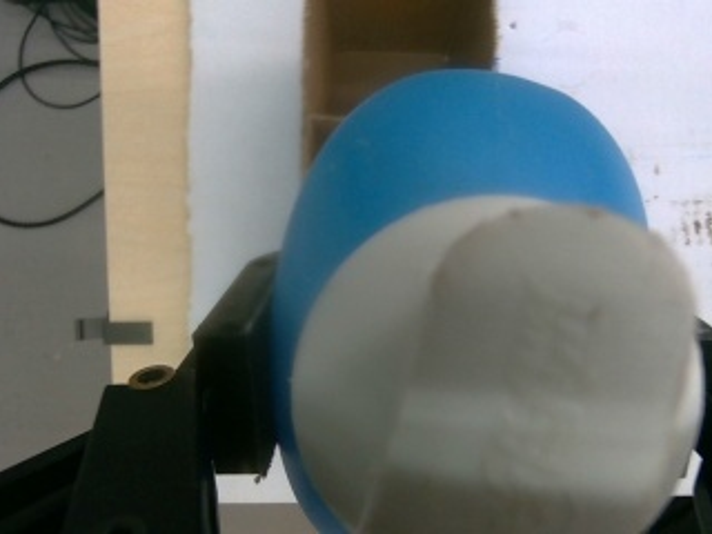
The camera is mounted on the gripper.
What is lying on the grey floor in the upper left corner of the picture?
Black cables are lying on the grey floor in that corner.
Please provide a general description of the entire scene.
A rounded blue object with a white top is positioned between the black jaws of a gripper and fills much of the view. Behind it are a white surface, a brown compartment and a strip of pale wood. A grey floor is visible along the left side.
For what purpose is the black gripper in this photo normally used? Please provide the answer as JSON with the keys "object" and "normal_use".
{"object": "black gripper", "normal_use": "grasping, holding and releasing objects"}
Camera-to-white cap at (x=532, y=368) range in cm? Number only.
5.7
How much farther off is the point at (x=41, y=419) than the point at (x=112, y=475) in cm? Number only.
106.3
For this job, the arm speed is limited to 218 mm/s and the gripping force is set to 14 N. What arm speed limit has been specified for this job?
The specified arm speed limit is 218 mm/s.
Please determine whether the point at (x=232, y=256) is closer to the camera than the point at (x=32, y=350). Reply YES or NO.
YES
